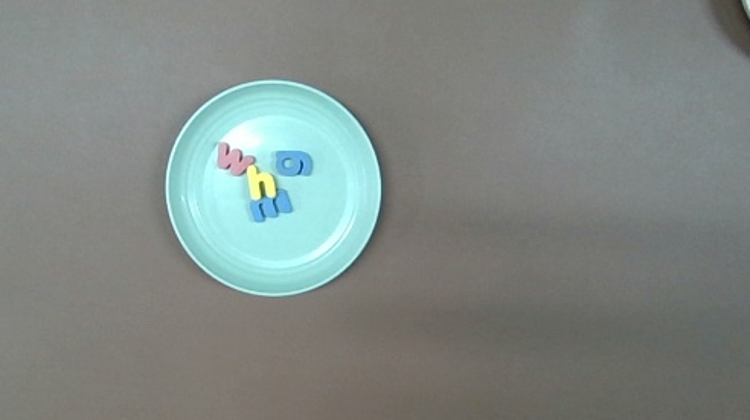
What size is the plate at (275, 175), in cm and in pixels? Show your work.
Real size ~ 19.9 cm
Edges: (273, 81), (273, 295)
Apparent size = 295 - 81 = 214 px
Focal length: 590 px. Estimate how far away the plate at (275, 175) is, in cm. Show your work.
Distance = focal length * real size / apparent size = 590 * 19.9 / 214 = 54.9 cm
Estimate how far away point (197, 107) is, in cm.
55.5
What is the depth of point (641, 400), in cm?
62.2
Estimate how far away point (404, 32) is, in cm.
54.2
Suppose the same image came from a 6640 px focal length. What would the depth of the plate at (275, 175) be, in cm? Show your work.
Distance = focal length * real size / apparent size = 6640 * 19.9 / 214 = 617.5 cm
